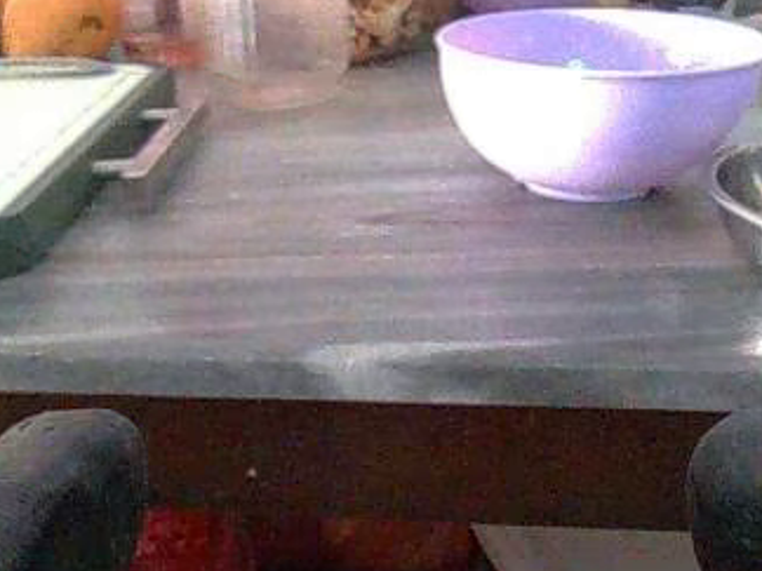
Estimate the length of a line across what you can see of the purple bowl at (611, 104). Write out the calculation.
Actual span ~ 12.1 cm
Edge pixels: (448, 104), (749, 104)
Apparent span = 749 - 448 = 301 px
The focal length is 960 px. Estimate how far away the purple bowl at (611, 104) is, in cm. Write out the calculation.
Distance = focal length * actual span / apparent span = 960 * 12.1 / 301 = 38.6 cm
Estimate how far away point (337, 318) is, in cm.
32.5
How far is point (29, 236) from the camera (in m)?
0.36
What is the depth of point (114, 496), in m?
0.09
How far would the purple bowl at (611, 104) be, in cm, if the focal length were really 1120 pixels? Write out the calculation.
Distance = focal length * actual span / apparent span = 1120 * 12.1 / 301 = 45.0 cm
